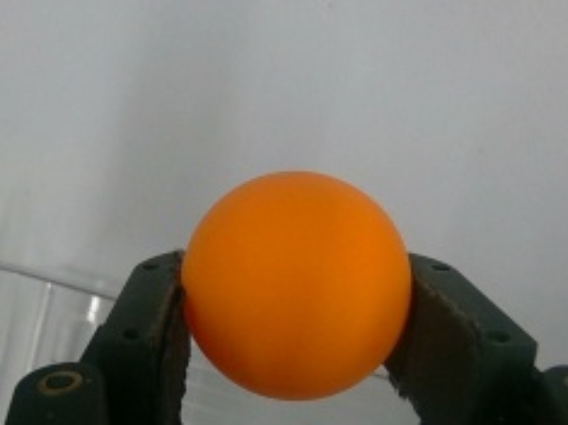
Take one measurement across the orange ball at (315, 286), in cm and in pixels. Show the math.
Physical size ~ 3.4 cm
Edge pixels: (184, 286), (409, 286)
Size in pixels = 409 - 184 = 225 px
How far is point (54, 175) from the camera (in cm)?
30.3
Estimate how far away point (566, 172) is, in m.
0.240
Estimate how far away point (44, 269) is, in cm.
30.3
